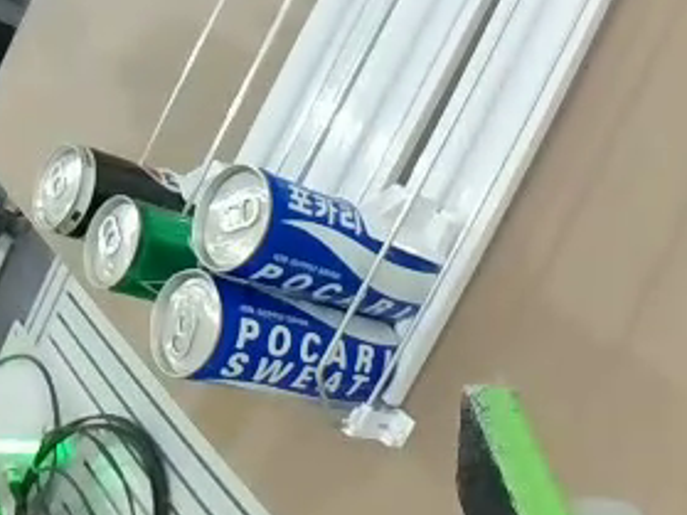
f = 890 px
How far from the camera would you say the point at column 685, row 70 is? 421 mm
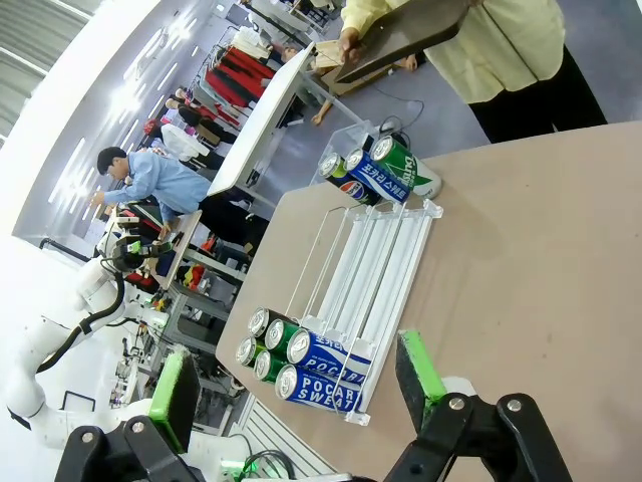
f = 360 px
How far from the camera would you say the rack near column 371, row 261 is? 685 mm
